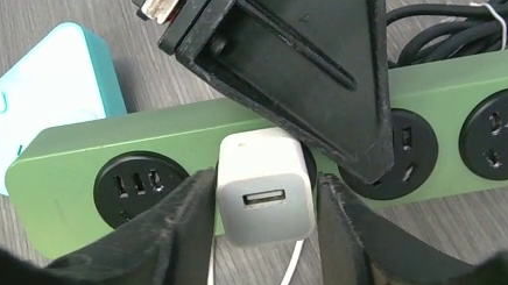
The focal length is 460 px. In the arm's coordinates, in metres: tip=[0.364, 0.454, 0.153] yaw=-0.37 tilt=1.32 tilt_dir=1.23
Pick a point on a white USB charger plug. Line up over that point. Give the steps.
White USB charger plug: pixel (265, 192)
Spot straight below the gripper: (264, 183)
Gap right in the picture: about 0.002 m
Gap up in the picture: about -0.007 m
Picture right, in the arm's axes = (cos(yaw), sin(yaw)) = (cos(-0.37), sin(-0.37)) = (0.932, -0.362)
Picture up, in the arm's axes = (-sin(yaw), cos(yaw)) = (0.362, 0.932)
Move = gap right * picture right + gap up * picture up = 0.002 * (0.932, -0.362) + (-0.007) * (0.362, 0.932) = (-0.001, -0.007) m
Goal = tip + move = (0.364, 0.454) + (-0.001, -0.007) = (0.363, 0.447) m
Length of the move = sqrt((-0.001)^2 + (-0.007)^2) = 0.007 m
Lined up already (within 0.02 m)? 0.007 < 0.02, so yes
